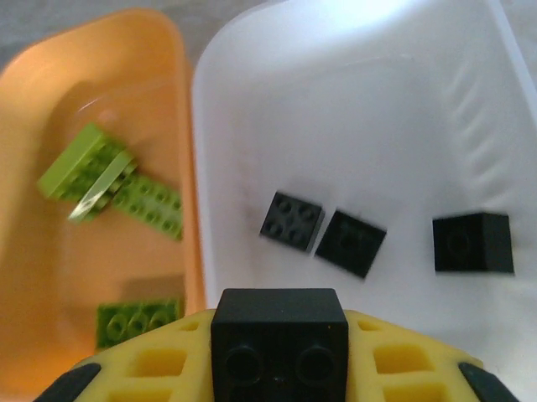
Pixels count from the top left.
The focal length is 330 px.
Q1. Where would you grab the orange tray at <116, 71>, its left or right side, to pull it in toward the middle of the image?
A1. Right.

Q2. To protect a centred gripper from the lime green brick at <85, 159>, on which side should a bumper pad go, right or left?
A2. Left.

